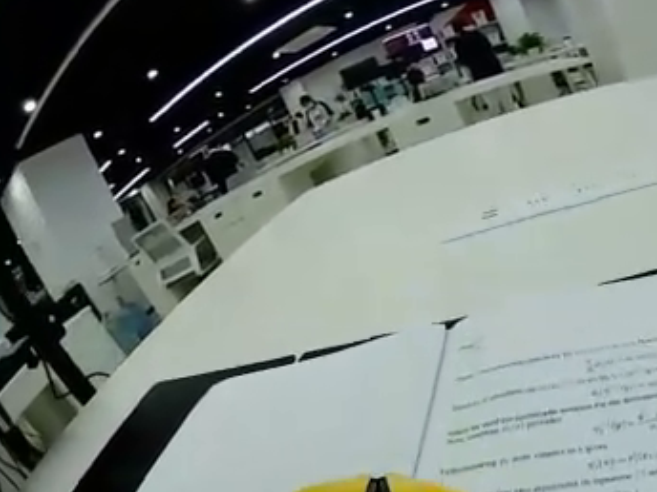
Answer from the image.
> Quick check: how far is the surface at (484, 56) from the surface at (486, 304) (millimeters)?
4437
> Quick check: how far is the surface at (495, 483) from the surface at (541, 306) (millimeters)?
93
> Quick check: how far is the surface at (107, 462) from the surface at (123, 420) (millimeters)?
62
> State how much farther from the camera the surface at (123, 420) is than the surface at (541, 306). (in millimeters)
146
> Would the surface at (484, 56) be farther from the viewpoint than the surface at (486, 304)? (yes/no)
Yes
